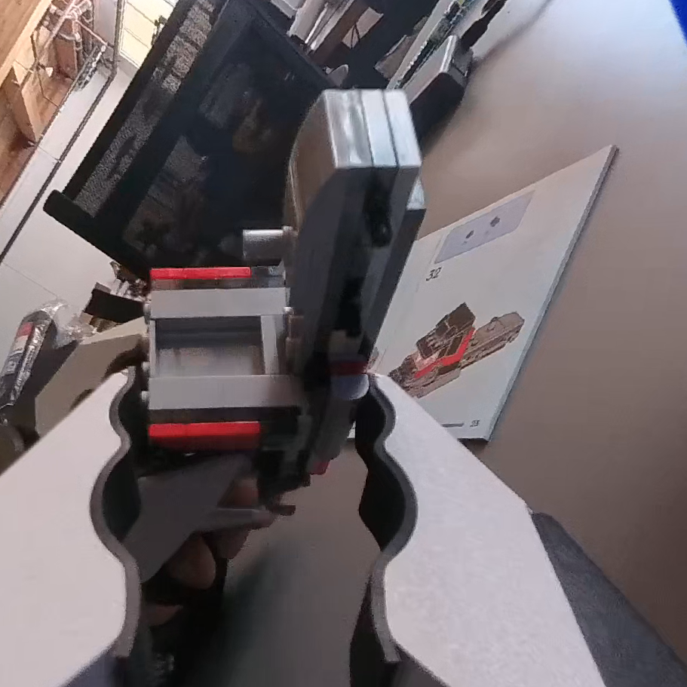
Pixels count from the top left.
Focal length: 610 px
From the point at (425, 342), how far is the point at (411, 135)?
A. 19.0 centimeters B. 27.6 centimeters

A. 19.0 centimeters

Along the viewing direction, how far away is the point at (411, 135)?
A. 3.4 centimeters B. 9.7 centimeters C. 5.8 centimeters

B. 9.7 centimeters

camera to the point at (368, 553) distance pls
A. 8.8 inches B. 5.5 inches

A. 8.8 inches

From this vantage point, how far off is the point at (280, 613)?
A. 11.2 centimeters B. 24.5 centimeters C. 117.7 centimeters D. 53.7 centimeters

B. 24.5 centimeters

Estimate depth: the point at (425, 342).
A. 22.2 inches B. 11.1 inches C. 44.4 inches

B. 11.1 inches

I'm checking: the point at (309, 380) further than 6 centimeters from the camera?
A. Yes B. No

A. Yes

